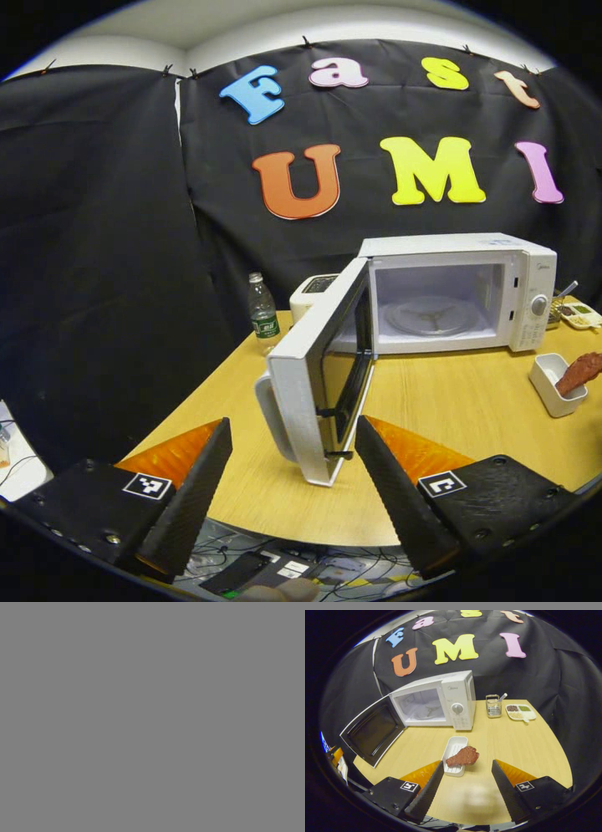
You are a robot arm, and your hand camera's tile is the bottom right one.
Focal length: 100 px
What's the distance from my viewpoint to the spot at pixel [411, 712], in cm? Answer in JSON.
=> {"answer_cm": 58.8}
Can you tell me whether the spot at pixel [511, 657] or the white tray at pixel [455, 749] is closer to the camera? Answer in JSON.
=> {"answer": "white tray at pixel [455, 749]"}
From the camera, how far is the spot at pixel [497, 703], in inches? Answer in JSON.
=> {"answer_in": 17.6}
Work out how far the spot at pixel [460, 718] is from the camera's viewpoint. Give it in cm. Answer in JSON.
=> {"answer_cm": 39.2}
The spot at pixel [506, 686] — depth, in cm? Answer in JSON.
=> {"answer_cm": 65.7}
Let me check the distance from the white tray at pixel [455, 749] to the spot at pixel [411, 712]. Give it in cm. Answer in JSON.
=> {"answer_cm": 41.3}
